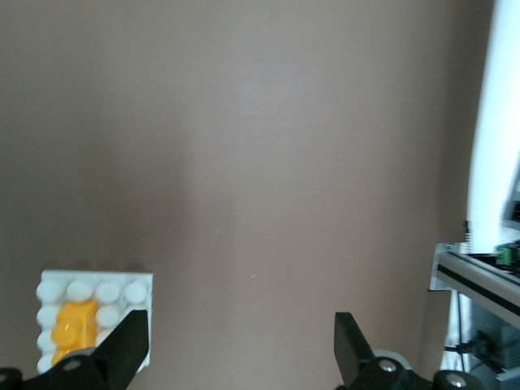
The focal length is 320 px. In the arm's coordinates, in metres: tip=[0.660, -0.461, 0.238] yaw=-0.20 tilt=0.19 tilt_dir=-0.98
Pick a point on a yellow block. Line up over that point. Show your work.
Yellow block: pixel (74, 322)
Going straight down, the gripper lands at: (228, 205)
Gap right in the image ≈ -0.175 m
Gap up in the image ≈ -0.108 m
Image right, in the arm's axes = (cos(yaw), sin(yaw)) = (cos(-0.20), sin(-0.20)) = (0.980, -0.199)
Image up, in the arm's axes = (-sin(yaw), cos(yaw)) = (0.199, 0.980)
Move = gap right * image right + gap up * image up = -0.175 * (0.980, -0.199) + (-0.108) * (0.199, 0.980) = (-0.193, -0.071) m
Target = tip + move = (0.660, -0.461) + (-0.193, -0.071) = (0.467, -0.532) m
Length of the move = sqrt((-0.193)^2 + (-0.071)^2) = 0.206 m
Lined up to begin with (within 0.02 m)? 0.206 >= 0.02, so no
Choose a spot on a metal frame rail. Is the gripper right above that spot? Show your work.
Metal frame rail: pixel (475, 276)
Going straight down, the gripper lands at: (228, 205)
Gap right in the image ≈ 0.299 m
Gap up in the image ≈ -0.087 m
Image right, in the arm's axes = (cos(yaw), sin(yaw)) = (cos(-0.20), sin(-0.20)) = (0.980, -0.199)
Image up, in the arm's axes = (-sin(yaw), cos(yaw)) = (0.199, 0.980)
Move = gap right * image right + gap up * image up = 0.299 * (0.980, -0.199) + (-0.087) * (0.199, 0.980) = (0.276, -0.145) m
Target = tip + move = (0.660, -0.461) + (0.276, -0.145) = (0.936, -0.606) m
Length of the move = sqrt(0.276^2 + (-0.145)^2) = 0.312 m
Lined up (within 0.02 m)? 0.312 >= 0.02, so no
